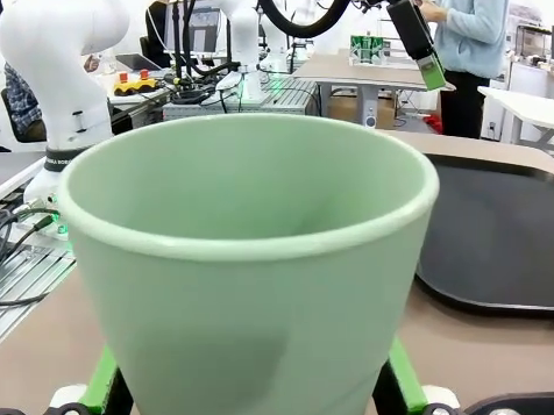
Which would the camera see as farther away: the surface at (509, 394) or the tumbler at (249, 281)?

The surface at (509, 394).

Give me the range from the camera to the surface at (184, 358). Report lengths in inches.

About 3 in.

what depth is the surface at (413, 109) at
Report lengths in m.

About 4.34 m.

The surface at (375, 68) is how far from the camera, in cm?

About 179 cm.

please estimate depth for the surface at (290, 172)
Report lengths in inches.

About 5 in.

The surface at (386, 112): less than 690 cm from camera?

Yes.

